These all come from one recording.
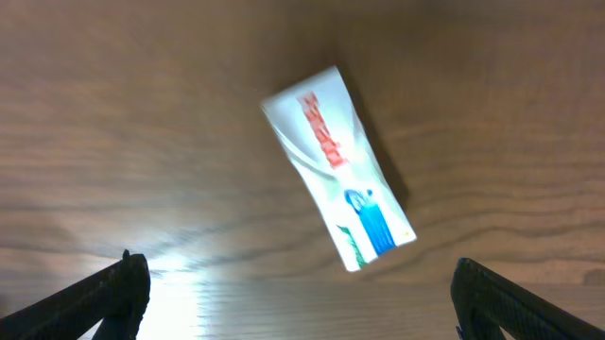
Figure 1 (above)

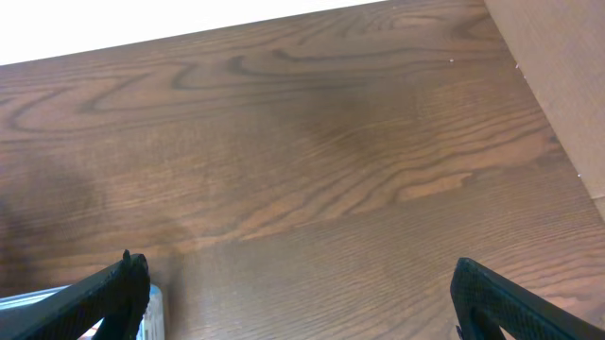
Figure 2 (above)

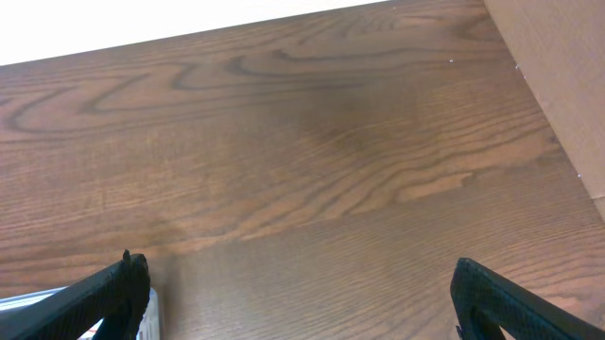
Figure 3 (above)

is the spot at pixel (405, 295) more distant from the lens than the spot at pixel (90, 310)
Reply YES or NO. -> YES.
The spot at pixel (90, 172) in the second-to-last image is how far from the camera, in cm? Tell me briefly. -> About 42.6 centimeters.
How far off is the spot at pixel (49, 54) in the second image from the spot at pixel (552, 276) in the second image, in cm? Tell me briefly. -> Looks like 79.9 centimeters.
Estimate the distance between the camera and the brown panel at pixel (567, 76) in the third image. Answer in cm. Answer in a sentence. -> I'd estimate 43.7 centimeters.
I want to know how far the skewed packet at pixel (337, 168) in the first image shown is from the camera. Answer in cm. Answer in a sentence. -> Its depth is about 18.7 centimeters.
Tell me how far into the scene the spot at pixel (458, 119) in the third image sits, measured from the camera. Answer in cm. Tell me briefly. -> About 47.3 centimeters.
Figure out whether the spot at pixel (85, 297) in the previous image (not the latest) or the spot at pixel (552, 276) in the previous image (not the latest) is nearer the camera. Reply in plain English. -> The spot at pixel (85, 297) in the previous image (not the latest), by the look of it.
